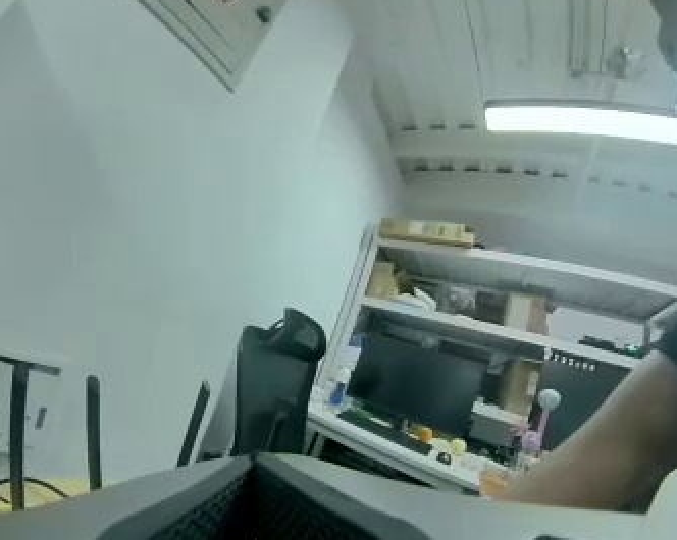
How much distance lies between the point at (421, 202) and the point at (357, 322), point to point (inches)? 54.6 in
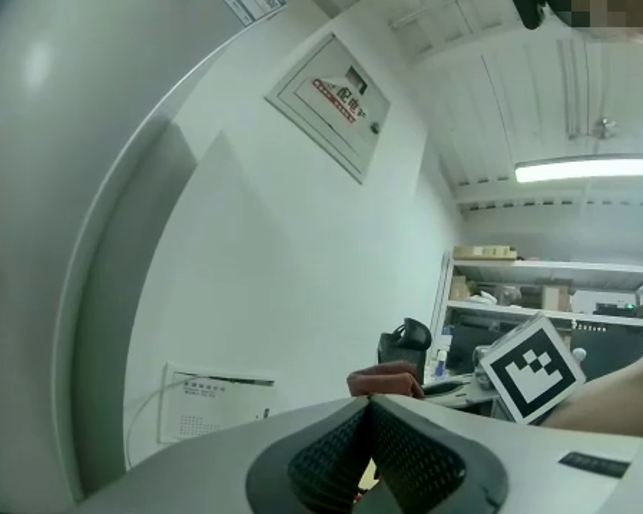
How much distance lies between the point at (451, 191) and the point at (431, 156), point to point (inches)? 23.6 in
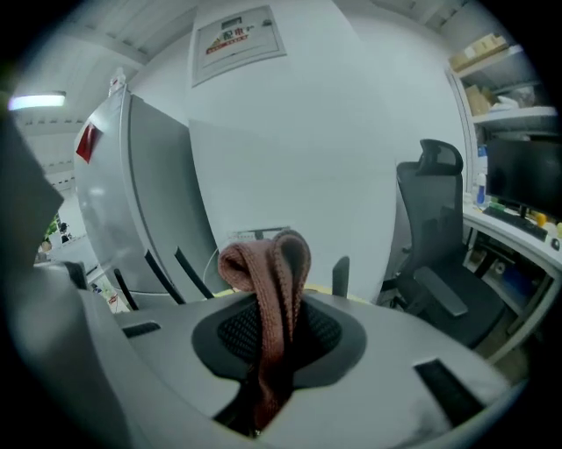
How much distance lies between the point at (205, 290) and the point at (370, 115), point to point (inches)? 29.5 in
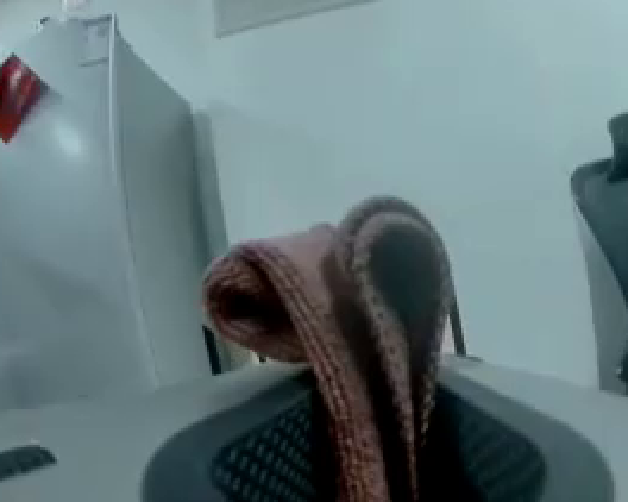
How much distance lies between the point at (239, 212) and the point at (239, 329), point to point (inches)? 33.8 in
